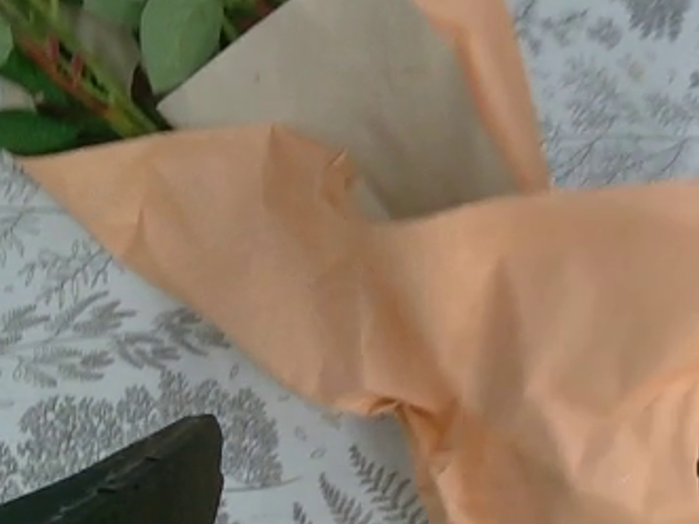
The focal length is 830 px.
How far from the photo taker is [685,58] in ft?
1.55

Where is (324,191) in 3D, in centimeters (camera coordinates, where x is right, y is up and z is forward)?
(-0.9, 2.7, 32.6)

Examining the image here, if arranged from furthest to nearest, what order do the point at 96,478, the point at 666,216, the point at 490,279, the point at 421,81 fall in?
the point at 421,81 > the point at 490,279 > the point at 666,216 > the point at 96,478

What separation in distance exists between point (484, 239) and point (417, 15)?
0.10m

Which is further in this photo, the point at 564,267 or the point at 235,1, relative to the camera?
the point at 235,1

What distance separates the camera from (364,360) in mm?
326

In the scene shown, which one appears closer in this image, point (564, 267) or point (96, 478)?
point (96, 478)

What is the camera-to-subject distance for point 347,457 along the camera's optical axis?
0.38m

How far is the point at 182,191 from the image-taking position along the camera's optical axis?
0.34 meters

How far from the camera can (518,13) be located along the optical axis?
1.456 feet

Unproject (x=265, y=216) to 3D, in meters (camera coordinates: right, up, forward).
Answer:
(-0.033, 0.018, 0.340)

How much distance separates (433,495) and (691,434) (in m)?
0.13

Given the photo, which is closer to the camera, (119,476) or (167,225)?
(119,476)

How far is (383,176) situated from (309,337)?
7.1 centimetres

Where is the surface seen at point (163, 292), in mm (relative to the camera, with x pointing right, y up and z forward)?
(-79, -14, 372)

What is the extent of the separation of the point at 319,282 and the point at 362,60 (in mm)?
87

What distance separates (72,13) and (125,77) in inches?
1.31

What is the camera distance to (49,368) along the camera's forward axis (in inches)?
14.02

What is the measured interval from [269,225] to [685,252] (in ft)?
0.58

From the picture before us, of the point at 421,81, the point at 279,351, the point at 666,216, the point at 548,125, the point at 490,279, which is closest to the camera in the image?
the point at 666,216

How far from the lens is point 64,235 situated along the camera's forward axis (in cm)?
36.6

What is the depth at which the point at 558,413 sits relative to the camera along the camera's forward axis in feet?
0.77

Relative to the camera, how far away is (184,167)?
0.34 meters
